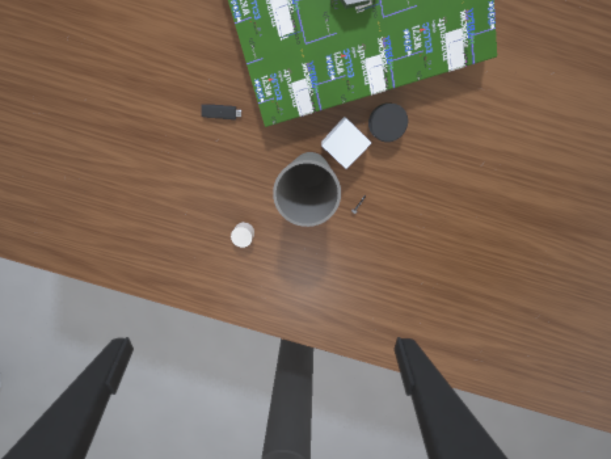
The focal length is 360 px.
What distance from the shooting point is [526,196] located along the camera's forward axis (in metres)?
0.461

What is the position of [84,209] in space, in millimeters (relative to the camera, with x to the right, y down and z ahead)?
(-308, -27, 488)

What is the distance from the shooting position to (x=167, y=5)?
1.321 ft

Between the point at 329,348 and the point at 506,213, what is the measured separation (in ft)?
1.001

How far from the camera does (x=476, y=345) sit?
0.538 m

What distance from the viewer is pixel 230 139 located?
44.9 centimetres

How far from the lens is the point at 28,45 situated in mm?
420

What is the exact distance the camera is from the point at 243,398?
1.394 meters

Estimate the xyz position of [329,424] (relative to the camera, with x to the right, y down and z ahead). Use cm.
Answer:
(9.7, 78.8, 142.1)

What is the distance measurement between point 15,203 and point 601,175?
29.73 inches

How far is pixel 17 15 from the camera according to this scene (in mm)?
410

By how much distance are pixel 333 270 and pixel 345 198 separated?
104 mm

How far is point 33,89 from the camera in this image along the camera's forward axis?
1.432ft

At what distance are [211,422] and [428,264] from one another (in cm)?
134.5
